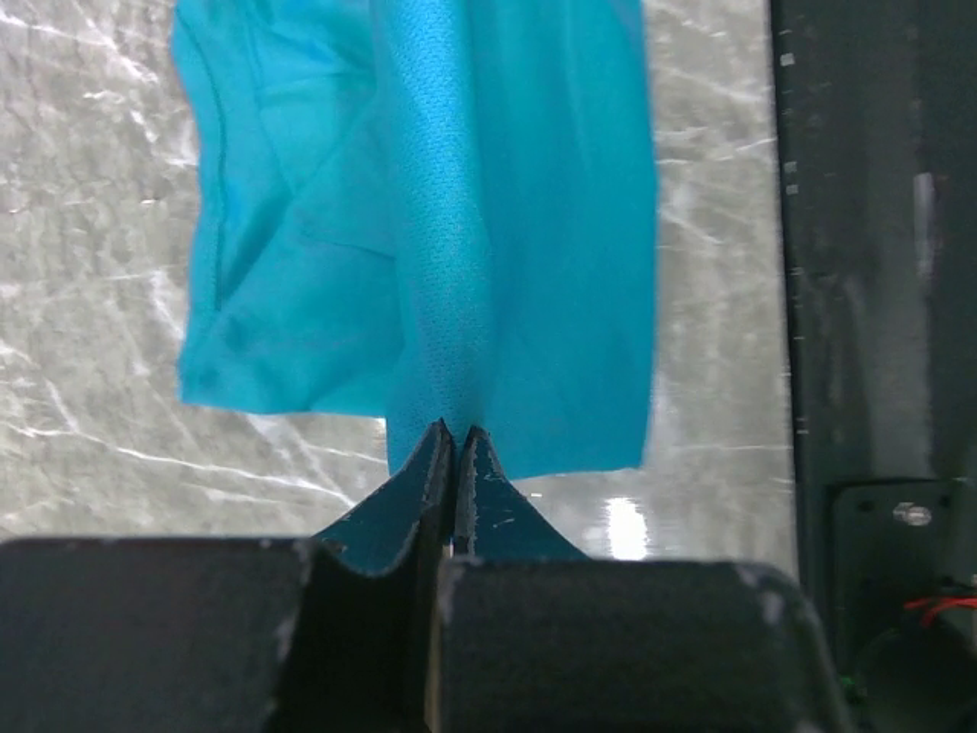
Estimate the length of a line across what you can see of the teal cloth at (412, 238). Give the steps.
True size ≈ 22.3 cm
Edge pixels: (194, 238), (654, 238)
Size in pixels = 654 − 194 = 460 px
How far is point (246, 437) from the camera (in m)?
0.296
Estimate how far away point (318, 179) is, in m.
0.284
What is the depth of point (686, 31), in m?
0.291
